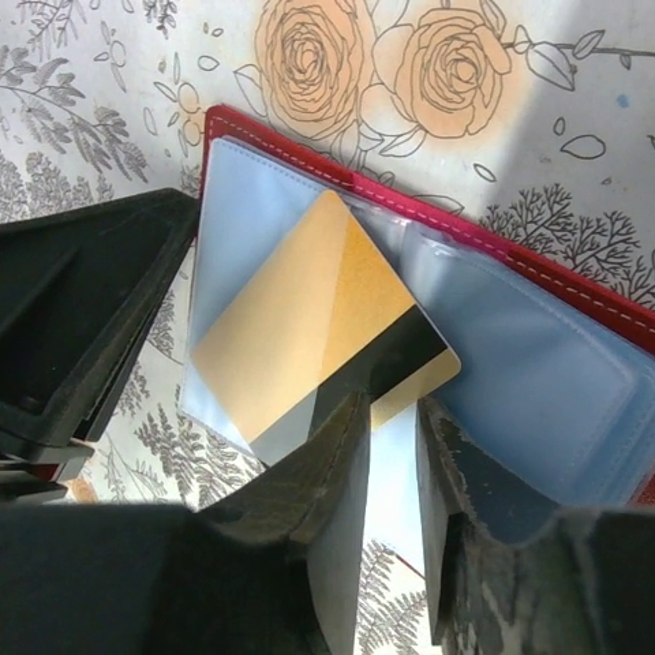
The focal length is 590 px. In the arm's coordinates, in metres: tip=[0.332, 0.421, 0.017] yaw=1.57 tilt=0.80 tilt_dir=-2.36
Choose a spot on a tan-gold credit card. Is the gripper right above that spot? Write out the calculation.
Tan-gold credit card: pixel (324, 333)
Going straight down, the gripper lands at: (398, 402)
Error right in the picture ~ -0.024 m
Error up in the picture ~ 0.014 m
Picture right, in the arm's axes = (cos(yaw), sin(yaw)) = (cos(1.57), sin(1.57)) = (0.001, 1.000)
Picture up, in the arm's axes = (-sin(yaw), cos(yaw)) = (-1.000, 0.001)
Move = error right * picture right + error up * picture up = -0.024 * (0.001, 1.000) + 0.014 * (-1.000, 0.001) = (-0.014, -0.024) m
New position = tip + move = (0.332, 0.421) + (-0.014, -0.024) = (0.318, 0.397) m
Distance to move = sqrt((-0.014)**2 + (-0.024)**2) = 0.028 m
Lined up (within 0.02 m)? 0.028 >= 0.02, so no
